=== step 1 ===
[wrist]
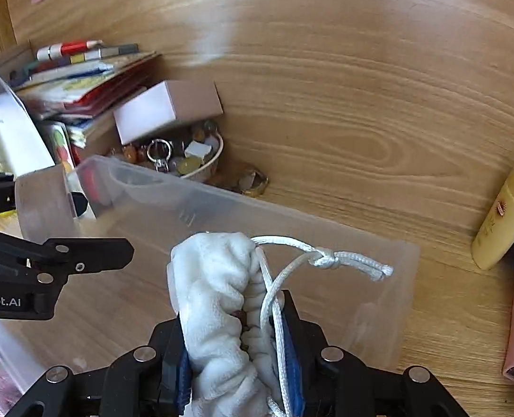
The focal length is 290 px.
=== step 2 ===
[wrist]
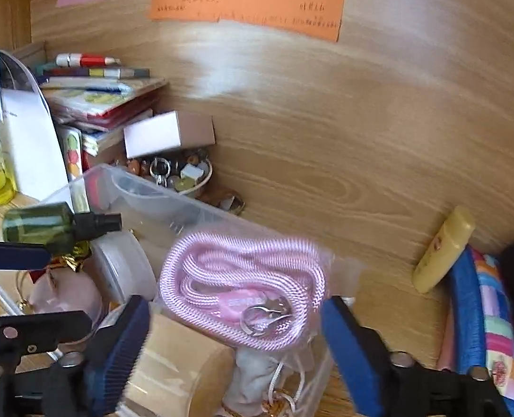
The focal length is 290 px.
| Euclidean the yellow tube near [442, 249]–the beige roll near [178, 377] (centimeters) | 26.7 |
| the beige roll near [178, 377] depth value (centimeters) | 12.0 |
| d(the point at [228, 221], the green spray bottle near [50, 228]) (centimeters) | 13.7 |
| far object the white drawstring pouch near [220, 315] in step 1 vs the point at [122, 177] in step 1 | point at [122, 177] in step 1 |
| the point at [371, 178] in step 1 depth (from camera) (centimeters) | 26.3 |
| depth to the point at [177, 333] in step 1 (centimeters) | 8.5 |
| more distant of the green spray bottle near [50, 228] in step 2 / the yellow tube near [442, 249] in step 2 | yellow tube |
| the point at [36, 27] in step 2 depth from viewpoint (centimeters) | 30.4 |
